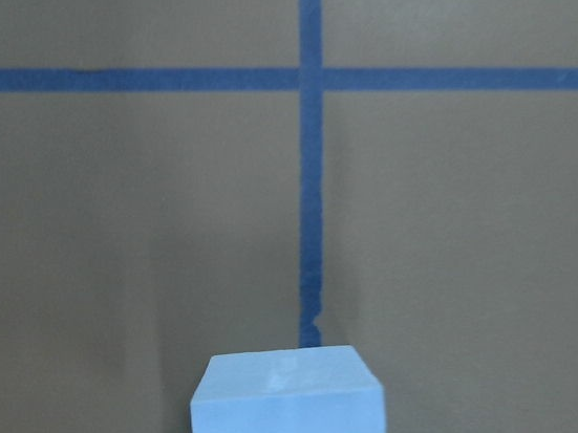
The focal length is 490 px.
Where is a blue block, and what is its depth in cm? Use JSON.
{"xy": [292, 413], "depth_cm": 14.8}
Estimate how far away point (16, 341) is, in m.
0.210
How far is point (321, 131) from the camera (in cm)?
21.2
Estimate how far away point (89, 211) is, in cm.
21.0
